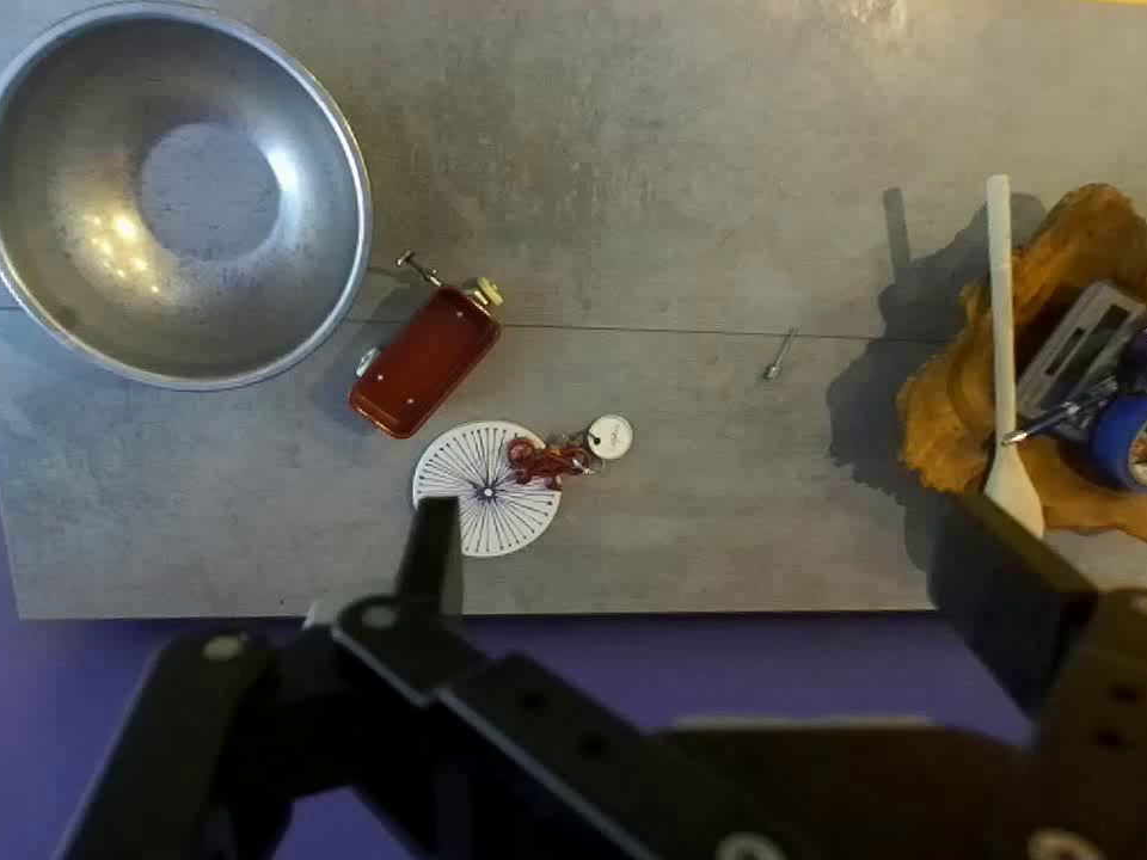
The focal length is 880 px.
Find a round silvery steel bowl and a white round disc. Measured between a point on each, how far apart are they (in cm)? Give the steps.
Round silvery steel bowl: at (171, 192), depth ≈ 52.6 cm
White round disc: at (462, 470), depth ≈ 60.4 cm
Difference in the image plane ≈ 23.9 cm
Depth difference = 60.4 - 52.6 = 7.8 cm
Total distance = √(difference in the image plane² + depth difference²) = √(23.9² + 7.8²) = 25.1 cm
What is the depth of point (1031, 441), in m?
0.523
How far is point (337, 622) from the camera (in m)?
0.115
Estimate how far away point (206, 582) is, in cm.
62.0
